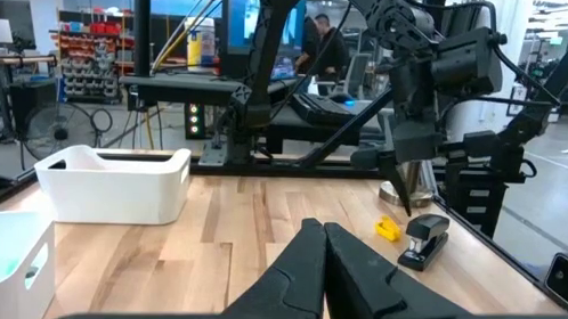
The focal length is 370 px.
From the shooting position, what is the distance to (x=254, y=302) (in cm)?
6.0

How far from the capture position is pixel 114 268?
343mm

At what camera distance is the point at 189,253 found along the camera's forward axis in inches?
14.51

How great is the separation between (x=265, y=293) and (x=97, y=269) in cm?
33.4

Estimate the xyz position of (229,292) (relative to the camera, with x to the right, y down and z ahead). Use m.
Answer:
(-0.047, 0.116, 0.319)

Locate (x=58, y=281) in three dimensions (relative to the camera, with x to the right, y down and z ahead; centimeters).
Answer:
(-20.1, 10.9, 32.5)

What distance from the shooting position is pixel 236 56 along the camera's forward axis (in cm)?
67.8

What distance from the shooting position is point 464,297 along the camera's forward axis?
32.6cm

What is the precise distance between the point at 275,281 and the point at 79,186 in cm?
40.2

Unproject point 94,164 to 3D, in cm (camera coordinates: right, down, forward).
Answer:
(-25.9, 0.7, 50.5)

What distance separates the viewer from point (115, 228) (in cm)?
40.4

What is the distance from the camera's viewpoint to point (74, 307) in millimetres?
296

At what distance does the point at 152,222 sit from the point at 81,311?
12.7 cm

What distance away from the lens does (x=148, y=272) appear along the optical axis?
0.340 metres

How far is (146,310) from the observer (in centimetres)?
29.6

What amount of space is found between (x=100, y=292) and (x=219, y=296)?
10.2cm

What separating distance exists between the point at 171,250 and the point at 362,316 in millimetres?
338
